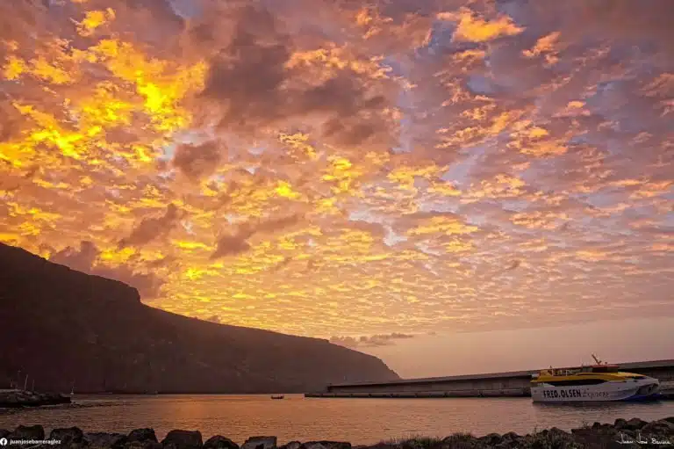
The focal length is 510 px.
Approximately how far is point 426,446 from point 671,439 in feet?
46.3

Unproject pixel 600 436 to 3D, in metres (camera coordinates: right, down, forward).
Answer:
(16.73, 13.42, 32.41)

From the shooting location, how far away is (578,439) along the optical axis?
100 ft

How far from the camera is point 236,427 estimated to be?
77.5 m

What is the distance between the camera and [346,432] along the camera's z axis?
62.5 meters

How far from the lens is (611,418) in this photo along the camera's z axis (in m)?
62.4

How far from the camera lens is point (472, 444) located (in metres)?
32.5

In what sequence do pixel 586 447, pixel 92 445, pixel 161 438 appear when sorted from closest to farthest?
pixel 586 447
pixel 92 445
pixel 161 438

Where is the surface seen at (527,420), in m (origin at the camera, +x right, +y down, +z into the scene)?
(24.85, 25.47, 66.50)

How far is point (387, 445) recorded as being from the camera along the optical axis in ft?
110

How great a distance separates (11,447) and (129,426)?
50289 millimetres

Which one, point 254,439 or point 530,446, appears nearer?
point 530,446

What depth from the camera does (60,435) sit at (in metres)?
38.7

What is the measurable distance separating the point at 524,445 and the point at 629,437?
24.4 ft

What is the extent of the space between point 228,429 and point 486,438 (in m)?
48.7

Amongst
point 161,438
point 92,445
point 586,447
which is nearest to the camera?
point 586,447

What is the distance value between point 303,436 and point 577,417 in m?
35.9

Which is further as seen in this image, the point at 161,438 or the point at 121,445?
the point at 161,438

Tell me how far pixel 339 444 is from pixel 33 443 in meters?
21.6

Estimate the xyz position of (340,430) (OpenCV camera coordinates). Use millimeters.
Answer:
(514, 26730, 66500)

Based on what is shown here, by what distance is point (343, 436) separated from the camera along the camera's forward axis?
57.6m

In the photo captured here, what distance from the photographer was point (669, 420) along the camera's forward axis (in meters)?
39.5
